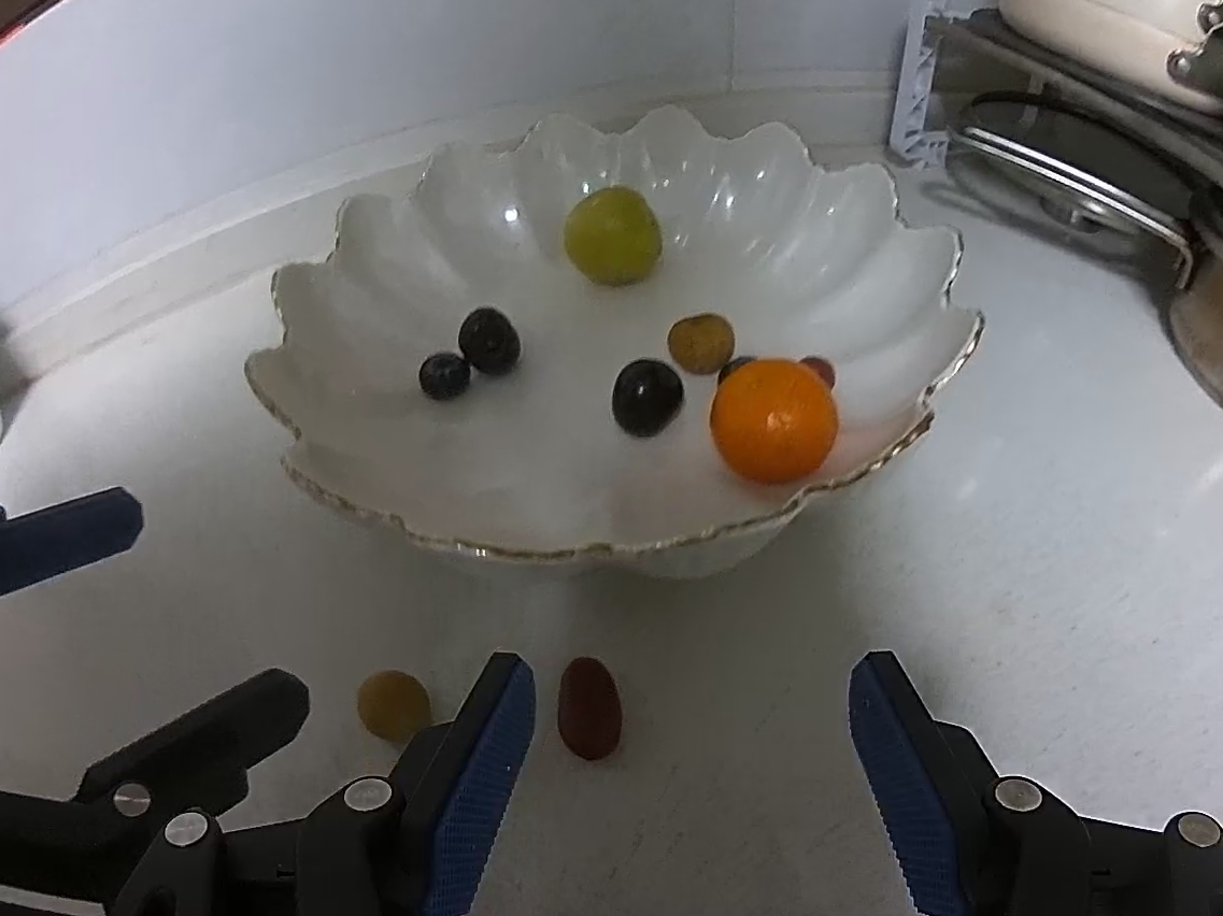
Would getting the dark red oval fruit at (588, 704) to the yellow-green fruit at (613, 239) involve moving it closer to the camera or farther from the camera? Farther.
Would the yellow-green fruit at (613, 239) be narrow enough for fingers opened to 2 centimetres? Nope.
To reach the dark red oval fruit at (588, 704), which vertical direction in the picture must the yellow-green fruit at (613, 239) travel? Down.
